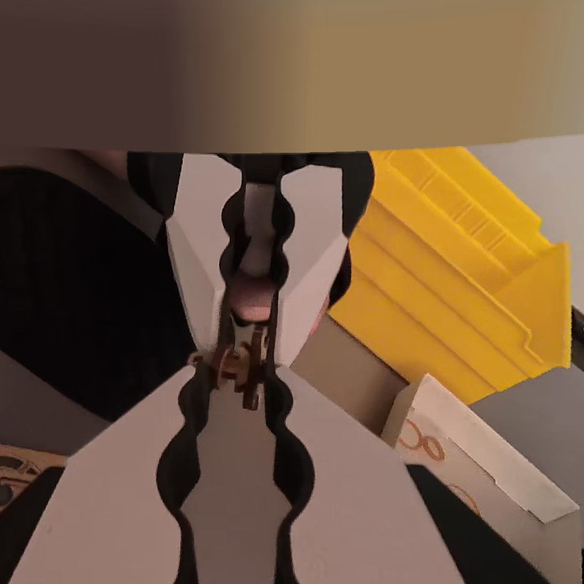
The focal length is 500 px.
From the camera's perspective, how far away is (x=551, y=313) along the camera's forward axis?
1.447ft

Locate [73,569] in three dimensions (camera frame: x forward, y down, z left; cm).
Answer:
(6.4, 4.1, 3.2)

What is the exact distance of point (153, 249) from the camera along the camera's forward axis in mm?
337

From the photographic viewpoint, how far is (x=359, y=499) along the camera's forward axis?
0.269ft

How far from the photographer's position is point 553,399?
55.9 cm

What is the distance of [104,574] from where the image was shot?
0.063 metres

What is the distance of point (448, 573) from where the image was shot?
6.8 cm

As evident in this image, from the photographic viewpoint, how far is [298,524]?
7.5 cm

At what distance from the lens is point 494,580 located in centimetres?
6.8

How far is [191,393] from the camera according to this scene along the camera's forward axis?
4.51 inches
